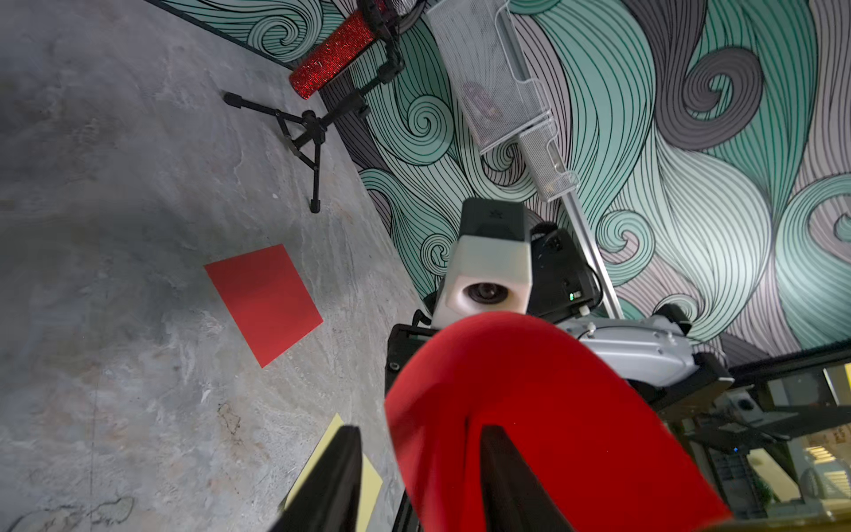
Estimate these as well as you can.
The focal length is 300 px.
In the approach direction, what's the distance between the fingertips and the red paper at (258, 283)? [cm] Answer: Estimated 25.8 centimeters.
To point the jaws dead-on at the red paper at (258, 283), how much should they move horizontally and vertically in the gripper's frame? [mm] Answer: Shift 198 millimeters left and 90 millimeters down.
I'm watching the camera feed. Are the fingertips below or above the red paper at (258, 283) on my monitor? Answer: The fingertips appear below the red paper at (258, 283) in the photo.
